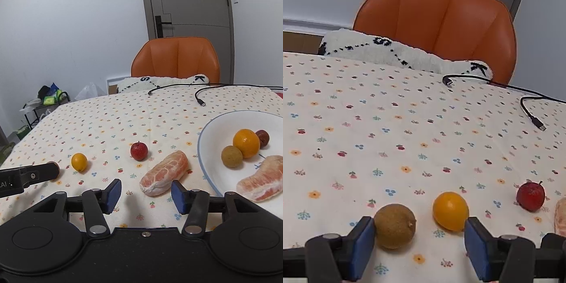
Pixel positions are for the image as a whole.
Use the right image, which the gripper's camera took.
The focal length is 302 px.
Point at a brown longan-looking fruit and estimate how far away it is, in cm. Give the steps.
Position in the image: (395, 226)
Opposite edges: (393, 203), (398, 250)
Span in pixels = √((398 − 393)² + (250 − 203)²) = 47 px
Physical span ≈ 2.8 cm
Depth = focal length × physical span ÷ span in pixels = 302 × 2.8 ÷ 47 = 18.0 cm
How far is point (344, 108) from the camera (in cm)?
30.5
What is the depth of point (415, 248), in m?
0.182
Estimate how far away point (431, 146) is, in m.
0.291
